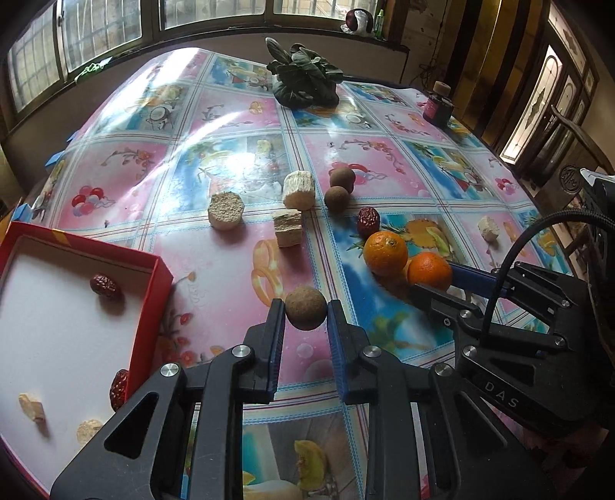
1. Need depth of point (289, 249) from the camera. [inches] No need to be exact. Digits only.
7
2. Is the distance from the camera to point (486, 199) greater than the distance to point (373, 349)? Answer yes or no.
Yes
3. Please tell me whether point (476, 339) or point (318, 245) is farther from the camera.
point (318, 245)
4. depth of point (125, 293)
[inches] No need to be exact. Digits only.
5
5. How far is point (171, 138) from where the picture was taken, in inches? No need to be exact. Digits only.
10
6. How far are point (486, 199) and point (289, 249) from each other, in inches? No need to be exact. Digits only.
11
